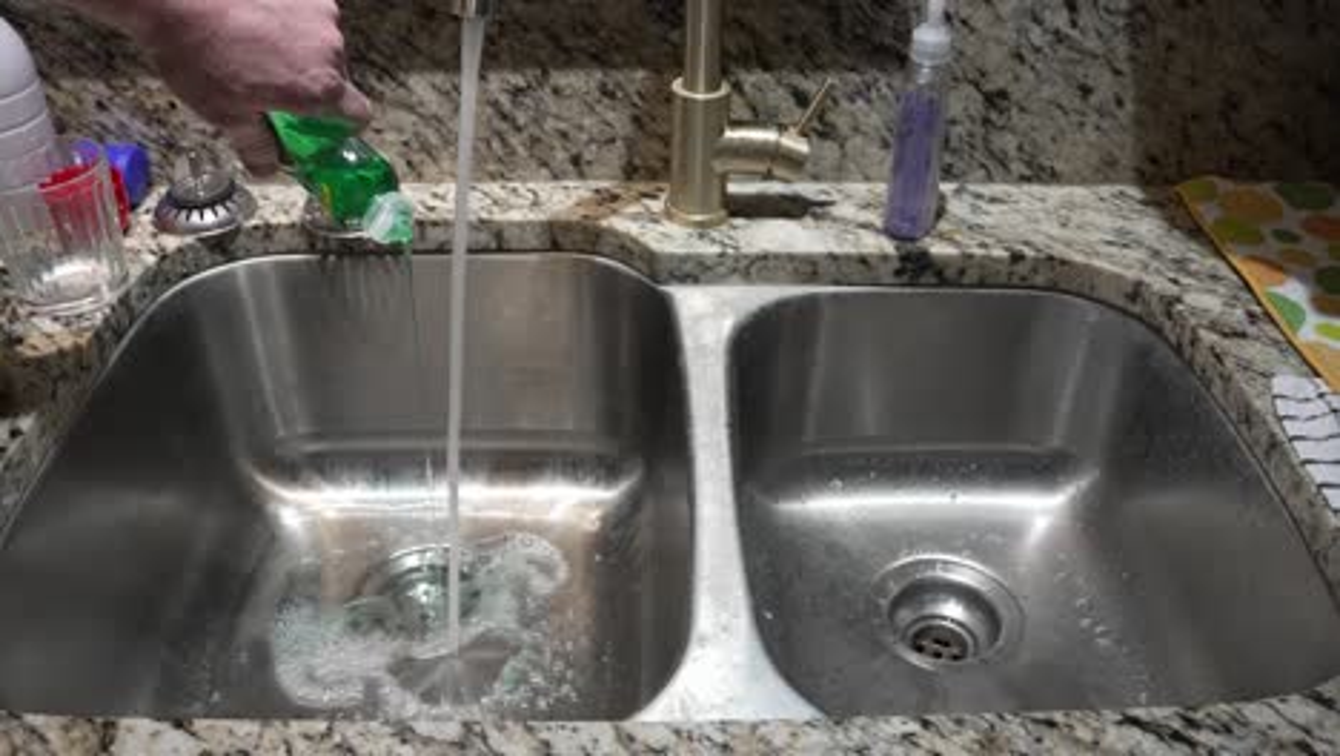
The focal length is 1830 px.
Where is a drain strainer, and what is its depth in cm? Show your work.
Location: (943, 611)
Endpoints: (871, 594), (1020, 625)
Size in pixels = √((1020 − 871)² + (625 − 594)²) = 152 px
Actual size ≈ 10.4 cm
Distance from the camera = focal length × actual size / size in pixels = 1830 × 10.4 / 152 = 125.2 cm
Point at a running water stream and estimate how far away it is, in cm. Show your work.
Location: (459, 333)
Endpoints: (448, 648), (471, 18)
Size in pixels = √((471 − 448)² + (648 − 18)²) = 630 px
Actual size ≈ 38.2 cm
Distance from the camera = focal length × actual size / size in pixels = 1830 × 38.2 / 630 = 111.0 cm
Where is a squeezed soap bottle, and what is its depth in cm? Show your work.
Location: (345, 176)
Endpoints: (270, 113), (413, 239)
Size in pixels = √((413 − 270)² + (239 − 113)²) = 191 px
Actual size ≈ 13.0 cm
Distance from the camera = focal length × actual size / size in pixels = 1830 × 13.0 / 191 = 124.6 cm
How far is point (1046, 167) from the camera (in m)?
1.328
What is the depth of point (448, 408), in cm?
134.2
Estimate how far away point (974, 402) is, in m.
1.305
